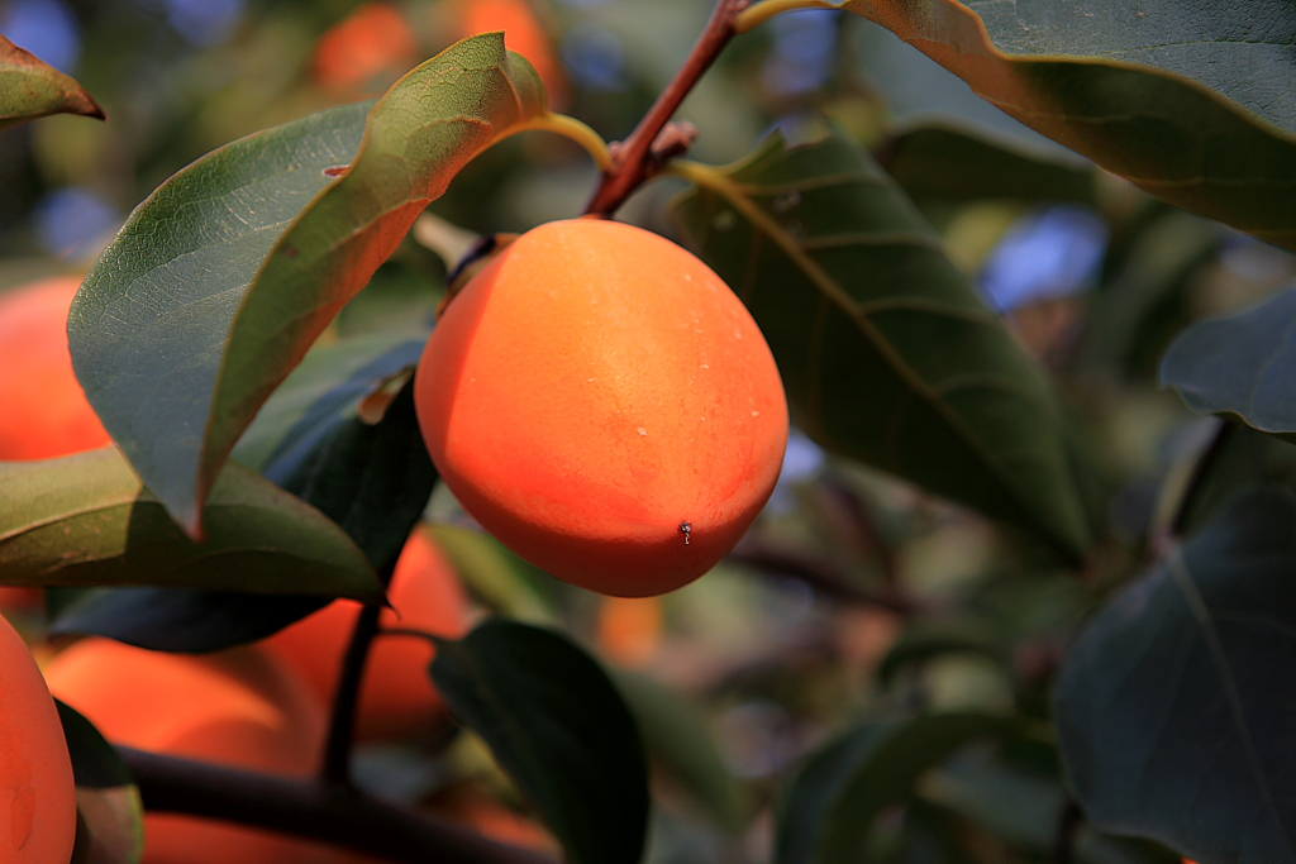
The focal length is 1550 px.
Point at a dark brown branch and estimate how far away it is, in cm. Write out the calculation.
Position in the image: (348, 701)
Edge pixels: (330, 781), (367, 607)
Span in pixels = √((367 − 330)² + (781 − 607)²) = 178 px
Actual span ≈ 3.6 cm
Depth = focal length × actual span ÷ span in pixels = 1550 × 3.6 ÷ 178 = 31.3 cm
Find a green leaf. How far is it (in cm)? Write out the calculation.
Position in the image: (271, 259)
Edge pixels: (104, 423), (500, 34)
Span in pixels = √((500 − 104)² + (423 − 34)²) = 555 px
Actual span ≈ 8.5 cm
Depth = focal length × actual span ÷ span in pixels = 1550 × 8.5 ÷ 555 = 23.7 cm
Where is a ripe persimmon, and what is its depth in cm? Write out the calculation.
Position in the image: (604, 406)
Edge pixels: (485, 268), (725, 550)
Span in pixels = √((725 − 485)² + (550 − 268)²) = 370 px
Actual span ≈ 5.8 cm
Depth = focal length × actual span ÷ span in pixels = 1550 × 5.8 ÷ 370 = 24.3 cm
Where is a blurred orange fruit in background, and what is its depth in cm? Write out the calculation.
Position in the image: (387, 655)
Edge pixels: (330, 700), (449, 564)
Span in pixels = √((449 − 330)² + (700 − 564)²) = 181 px
Actual span ≈ 4.4 cm
Depth = focal length × actual span ÷ span in pixels = 1550 × 4.4 ÷ 181 = 37.7 cm
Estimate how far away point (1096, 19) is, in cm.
25.6
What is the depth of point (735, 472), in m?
0.245
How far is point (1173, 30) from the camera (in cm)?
25.3
